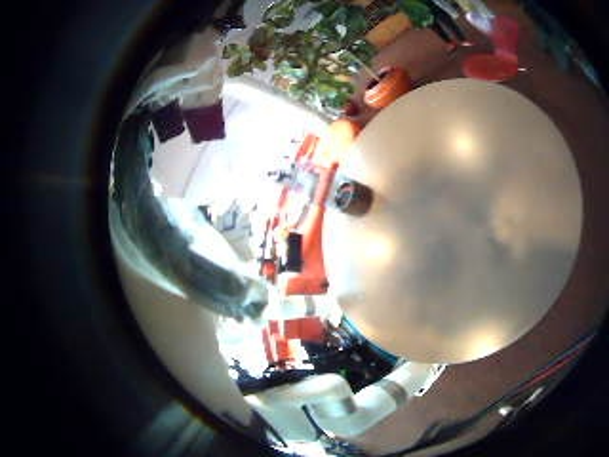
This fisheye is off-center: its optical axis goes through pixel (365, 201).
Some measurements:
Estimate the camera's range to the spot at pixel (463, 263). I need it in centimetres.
23.3 centimetres.

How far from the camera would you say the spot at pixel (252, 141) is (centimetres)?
I'd estimate 381.9 centimetres.

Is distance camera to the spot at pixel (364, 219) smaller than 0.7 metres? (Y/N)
Y

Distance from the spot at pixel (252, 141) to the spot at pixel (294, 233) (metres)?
~4.729 metres

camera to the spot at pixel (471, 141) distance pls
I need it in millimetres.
It's about 279 millimetres away.

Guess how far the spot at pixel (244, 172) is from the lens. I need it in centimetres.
Depth: 383.5 centimetres.

